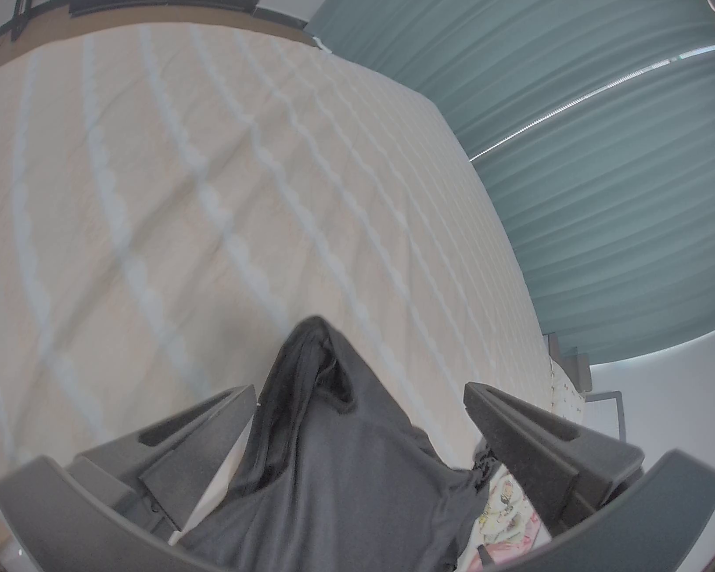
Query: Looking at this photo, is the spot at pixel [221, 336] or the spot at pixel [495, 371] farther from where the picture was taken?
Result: The spot at pixel [495, 371] is further.
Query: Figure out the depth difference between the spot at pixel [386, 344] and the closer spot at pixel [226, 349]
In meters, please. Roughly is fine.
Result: About 0.10 meters.
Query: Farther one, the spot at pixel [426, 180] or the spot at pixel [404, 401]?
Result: The spot at pixel [426, 180] is farther.
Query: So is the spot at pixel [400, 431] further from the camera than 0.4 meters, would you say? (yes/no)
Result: no
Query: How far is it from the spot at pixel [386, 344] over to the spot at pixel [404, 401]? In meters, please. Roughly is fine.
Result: My estimate is 0.07 meters.
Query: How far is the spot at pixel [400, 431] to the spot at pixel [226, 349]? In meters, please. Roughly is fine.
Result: Around 0.19 meters, point to point.
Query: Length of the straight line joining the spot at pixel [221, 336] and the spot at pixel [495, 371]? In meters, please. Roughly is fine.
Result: I get 0.52 meters.
